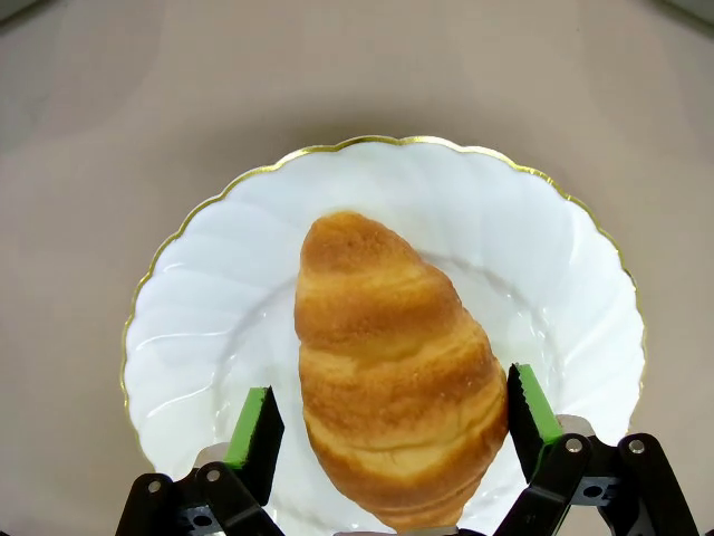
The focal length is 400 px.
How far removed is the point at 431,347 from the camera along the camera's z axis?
0.365 feet

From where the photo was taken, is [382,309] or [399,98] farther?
[399,98]

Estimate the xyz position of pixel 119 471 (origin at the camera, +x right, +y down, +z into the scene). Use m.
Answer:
(-0.132, 0.110, 0.180)

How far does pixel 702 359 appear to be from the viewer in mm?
160

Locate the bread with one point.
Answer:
[391,369]

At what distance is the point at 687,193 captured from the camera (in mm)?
135

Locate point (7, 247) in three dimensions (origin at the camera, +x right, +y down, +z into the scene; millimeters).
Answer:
(-168, -13, 142)

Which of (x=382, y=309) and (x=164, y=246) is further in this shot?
(x=164, y=246)

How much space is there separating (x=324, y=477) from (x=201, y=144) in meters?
0.15

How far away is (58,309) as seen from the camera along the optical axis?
15.1cm

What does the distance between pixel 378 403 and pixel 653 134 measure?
0.15 m

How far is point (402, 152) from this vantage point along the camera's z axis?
12.0 cm

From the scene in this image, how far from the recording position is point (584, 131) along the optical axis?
130 mm

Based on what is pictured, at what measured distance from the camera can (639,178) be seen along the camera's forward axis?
134 millimetres

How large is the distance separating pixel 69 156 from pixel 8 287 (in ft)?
0.26

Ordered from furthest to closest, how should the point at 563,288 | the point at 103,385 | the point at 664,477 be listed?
the point at 103,385
the point at 563,288
the point at 664,477

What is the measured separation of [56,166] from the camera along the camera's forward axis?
132 millimetres

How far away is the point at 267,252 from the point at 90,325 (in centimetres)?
9.6
